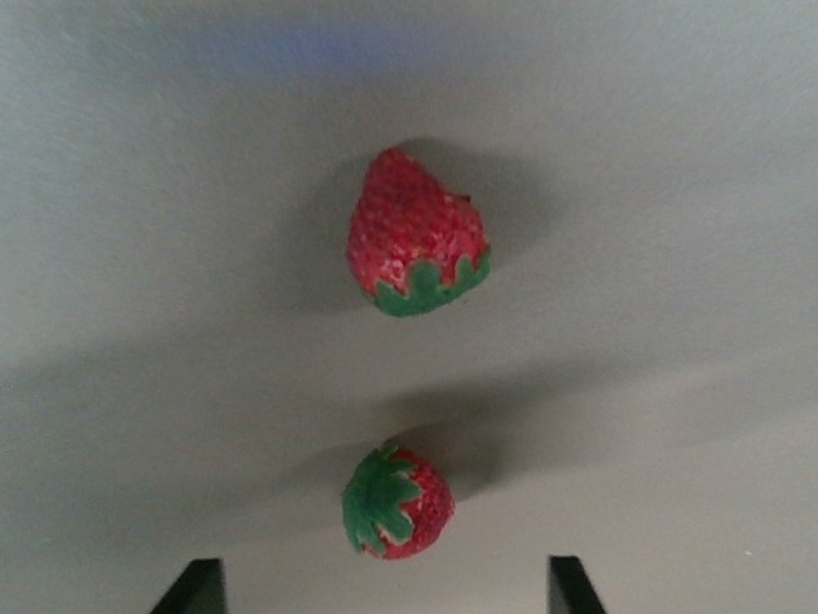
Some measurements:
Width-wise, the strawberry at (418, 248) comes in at 3 cm.
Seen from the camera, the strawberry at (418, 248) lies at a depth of 13 cm.
